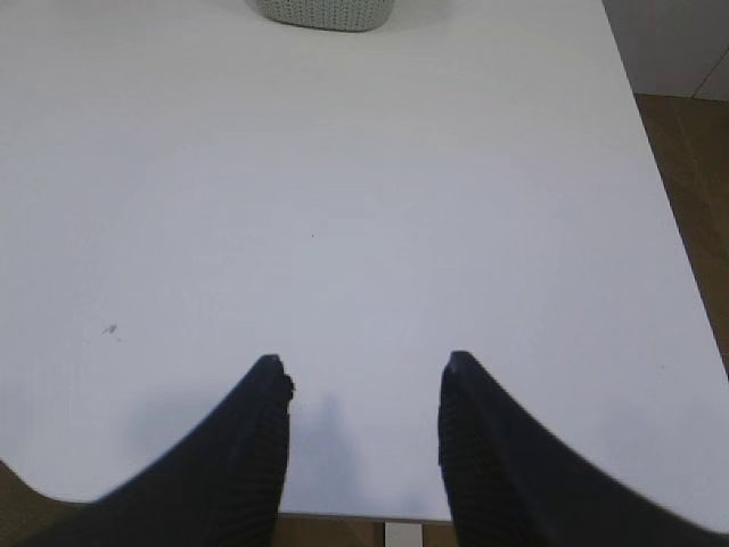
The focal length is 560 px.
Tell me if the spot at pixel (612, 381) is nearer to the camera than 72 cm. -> yes
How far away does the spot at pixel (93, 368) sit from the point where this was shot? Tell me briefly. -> About 32.7 cm from the camera.
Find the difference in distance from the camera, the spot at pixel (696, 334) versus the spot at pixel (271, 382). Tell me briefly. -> Around 27.3 cm, I think.
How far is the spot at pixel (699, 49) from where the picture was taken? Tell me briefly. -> It's about 152.5 cm away.
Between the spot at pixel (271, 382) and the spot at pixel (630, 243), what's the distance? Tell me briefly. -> I'd say 37.5 cm.
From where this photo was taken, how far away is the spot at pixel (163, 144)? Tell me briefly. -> Looks like 42.3 cm.
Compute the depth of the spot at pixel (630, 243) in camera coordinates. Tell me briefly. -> Estimated at 41.1 cm.
